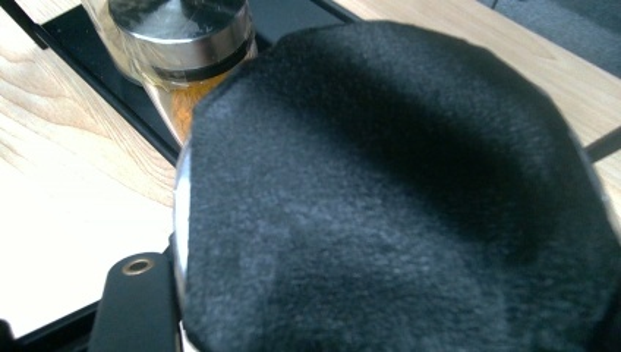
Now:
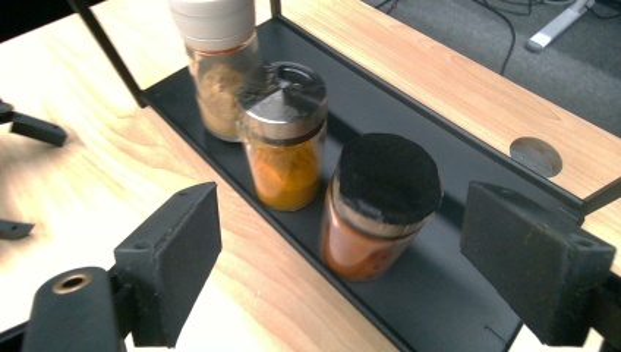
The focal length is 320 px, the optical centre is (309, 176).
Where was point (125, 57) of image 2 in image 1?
out of view
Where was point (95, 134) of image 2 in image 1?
out of view
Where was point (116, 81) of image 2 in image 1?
[6, 13]
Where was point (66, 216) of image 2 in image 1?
out of view
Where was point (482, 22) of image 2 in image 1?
out of view
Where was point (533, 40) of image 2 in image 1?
out of view
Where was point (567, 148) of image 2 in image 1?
[562, 93]
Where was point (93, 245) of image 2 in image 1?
out of view
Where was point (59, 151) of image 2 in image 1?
out of view
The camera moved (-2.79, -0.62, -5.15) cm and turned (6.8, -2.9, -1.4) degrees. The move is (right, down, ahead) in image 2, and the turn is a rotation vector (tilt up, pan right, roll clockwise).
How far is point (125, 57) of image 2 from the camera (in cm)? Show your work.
In image 1: out of view, so can't triangulate
Estimated depth ~ 37.6 cm
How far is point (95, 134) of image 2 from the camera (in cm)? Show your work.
In image 1: out of view, so can't triangulate
Estimated depth ~ 31.6 cm
